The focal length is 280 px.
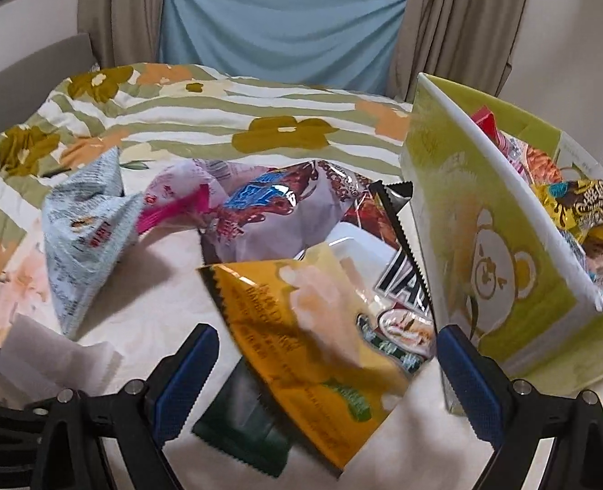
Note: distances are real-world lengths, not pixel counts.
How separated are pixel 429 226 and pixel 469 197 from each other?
0.071 metres

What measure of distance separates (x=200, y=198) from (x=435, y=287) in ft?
0.615

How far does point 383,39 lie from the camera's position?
107.3 centimetres

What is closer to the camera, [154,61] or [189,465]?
[189,465]

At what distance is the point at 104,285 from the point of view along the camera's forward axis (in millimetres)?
173

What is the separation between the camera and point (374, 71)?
47.87 inches

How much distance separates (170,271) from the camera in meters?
0.190

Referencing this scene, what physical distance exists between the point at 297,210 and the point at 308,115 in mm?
734

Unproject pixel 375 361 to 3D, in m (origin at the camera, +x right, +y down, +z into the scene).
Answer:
(0.028, 0.045, 0.098)

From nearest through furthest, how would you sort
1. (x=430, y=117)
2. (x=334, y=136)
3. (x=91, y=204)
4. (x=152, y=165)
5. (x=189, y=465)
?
(x=189, y=465) < (x=91, y=204) < (x=430, y=117) < (x=152, y=165) < (x=334, y=136)

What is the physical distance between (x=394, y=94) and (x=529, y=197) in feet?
4.485

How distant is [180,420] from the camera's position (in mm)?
69

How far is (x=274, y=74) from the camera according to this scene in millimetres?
1258

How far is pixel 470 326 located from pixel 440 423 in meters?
0.065

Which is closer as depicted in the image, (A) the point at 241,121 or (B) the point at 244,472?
(B) the point at 244,472

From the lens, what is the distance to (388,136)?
0.781 metres

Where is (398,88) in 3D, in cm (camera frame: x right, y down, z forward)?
(45.6, -76.9, 114.0)

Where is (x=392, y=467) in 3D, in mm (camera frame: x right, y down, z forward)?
(48, 124, 112)

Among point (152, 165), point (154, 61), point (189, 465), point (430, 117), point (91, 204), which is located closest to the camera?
point (189, 465)

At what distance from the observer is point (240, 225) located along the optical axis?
13.5 cm

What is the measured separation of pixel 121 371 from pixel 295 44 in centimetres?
147.9

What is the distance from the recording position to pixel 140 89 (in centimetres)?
83.6

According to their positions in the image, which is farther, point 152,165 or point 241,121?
point 241,121
